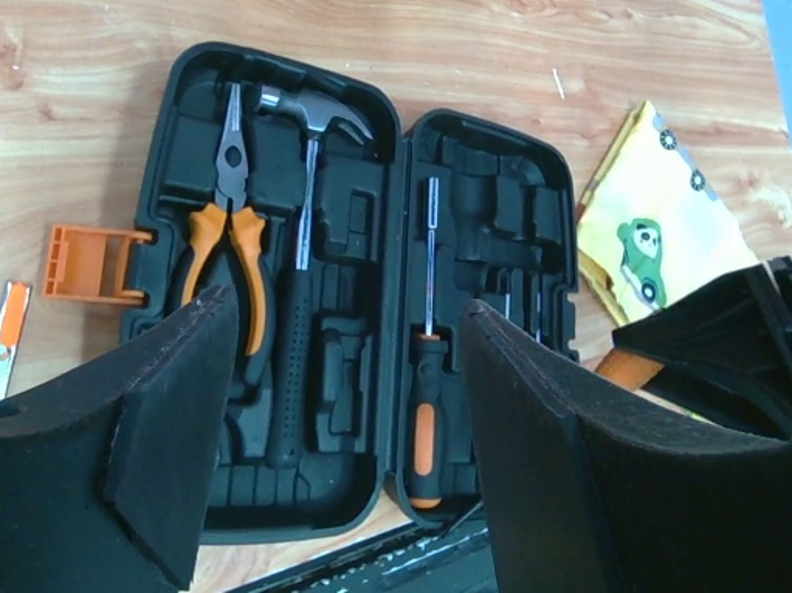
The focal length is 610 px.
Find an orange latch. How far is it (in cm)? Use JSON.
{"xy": [86, 256], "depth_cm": 29.8}
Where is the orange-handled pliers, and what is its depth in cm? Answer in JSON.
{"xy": [206, 223], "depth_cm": 31.0}
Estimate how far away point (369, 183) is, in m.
0.362
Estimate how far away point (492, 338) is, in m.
0.110
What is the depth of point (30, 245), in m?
0.293
